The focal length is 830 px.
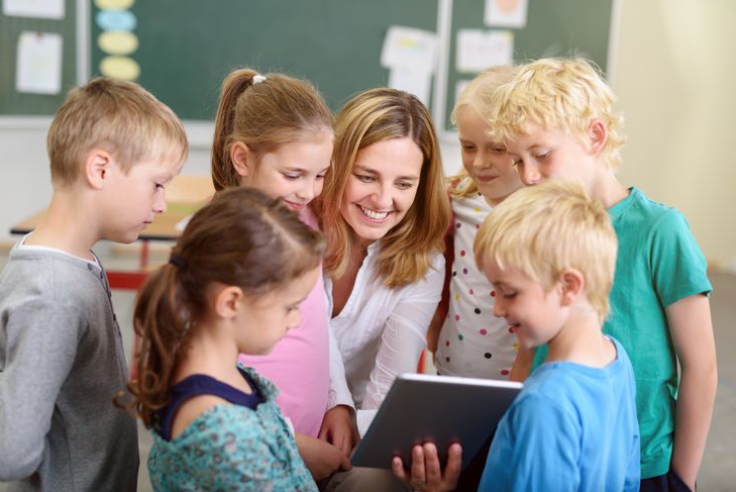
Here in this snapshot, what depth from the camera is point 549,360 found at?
122cm

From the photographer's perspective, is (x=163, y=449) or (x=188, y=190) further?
(x=188, y=190)

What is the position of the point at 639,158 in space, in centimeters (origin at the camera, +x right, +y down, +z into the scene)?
(174, -56, 530)

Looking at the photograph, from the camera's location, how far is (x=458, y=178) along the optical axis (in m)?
2.04

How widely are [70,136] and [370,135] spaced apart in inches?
24.2

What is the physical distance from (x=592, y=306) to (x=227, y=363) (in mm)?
534

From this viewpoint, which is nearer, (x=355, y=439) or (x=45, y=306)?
(x=45, y=306)

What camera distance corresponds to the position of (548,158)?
4.76 ft

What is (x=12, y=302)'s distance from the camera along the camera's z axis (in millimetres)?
1169

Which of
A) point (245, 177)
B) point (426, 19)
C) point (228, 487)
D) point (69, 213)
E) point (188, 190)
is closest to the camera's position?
point (228, 487)

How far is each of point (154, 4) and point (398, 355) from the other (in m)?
3.44

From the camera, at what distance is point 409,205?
68.1 inches

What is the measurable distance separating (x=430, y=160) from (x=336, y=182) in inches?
8.4

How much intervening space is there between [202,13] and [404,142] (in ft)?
10.6

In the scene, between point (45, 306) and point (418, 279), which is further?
point (418, 279)

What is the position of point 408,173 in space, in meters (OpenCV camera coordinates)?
(0.08, -0.15, 1.71)

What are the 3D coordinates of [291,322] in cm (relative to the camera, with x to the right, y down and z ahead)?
(-11, 11, 117)

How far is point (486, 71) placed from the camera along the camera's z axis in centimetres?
182

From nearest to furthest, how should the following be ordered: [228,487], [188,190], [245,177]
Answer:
[228,487] → [245,177] → [188,190]

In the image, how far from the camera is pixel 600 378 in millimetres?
1181

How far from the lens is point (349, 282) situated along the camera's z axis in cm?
181

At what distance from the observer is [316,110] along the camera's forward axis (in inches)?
62.1

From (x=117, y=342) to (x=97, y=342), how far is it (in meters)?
0.09
